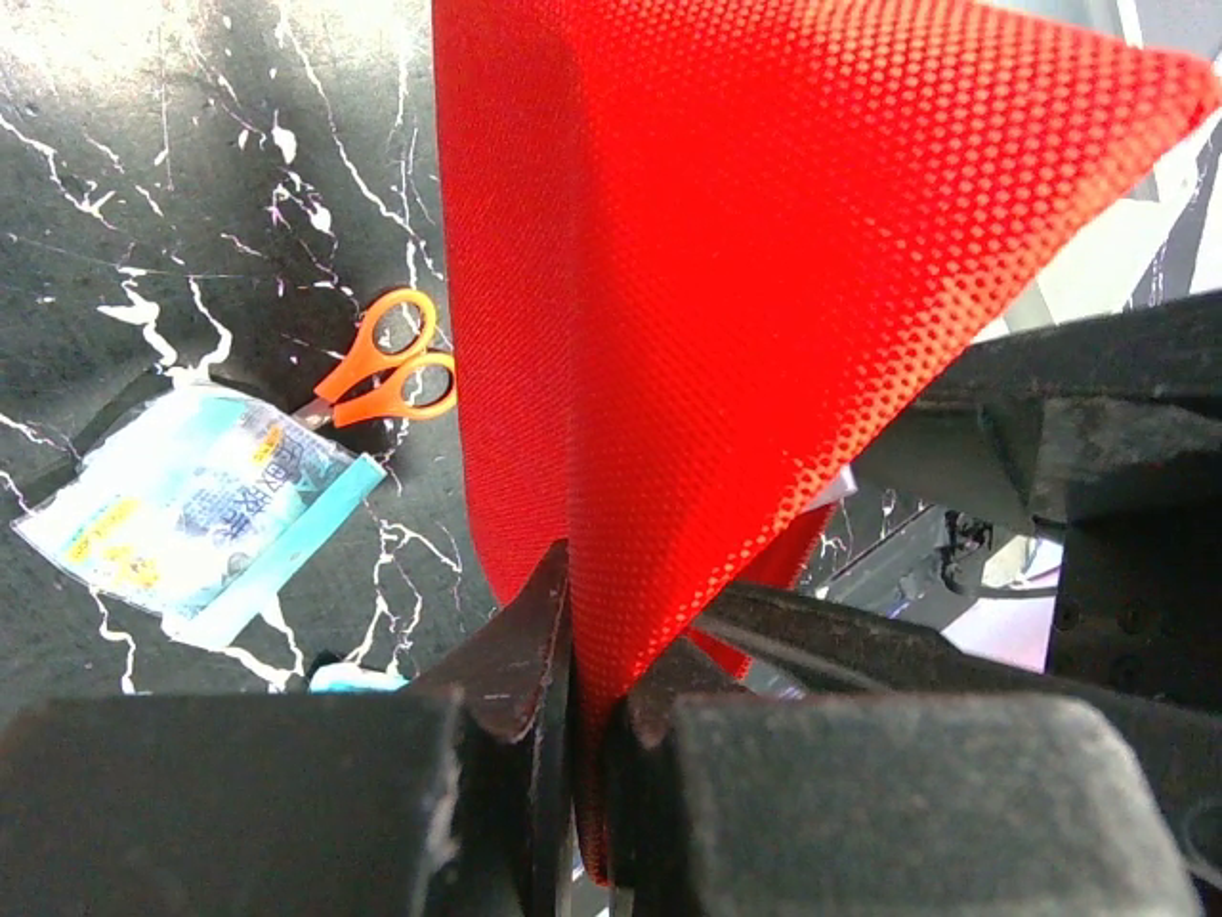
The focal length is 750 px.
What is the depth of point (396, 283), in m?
0.24
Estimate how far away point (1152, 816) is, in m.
0.03
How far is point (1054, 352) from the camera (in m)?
0.11
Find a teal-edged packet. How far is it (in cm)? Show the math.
Pixel: (201, 505)
Edge pixels: (111, 595), (280, 413)
Size in pixels = sqrt((280 - 111)^2 + (595 - 413)^2) = 248 px
Physical size ≈ 7.1 cm
Distance from the camera = focal length * physical size / size in pixels = 750 * 7.1 / 248 = 21.5 cm
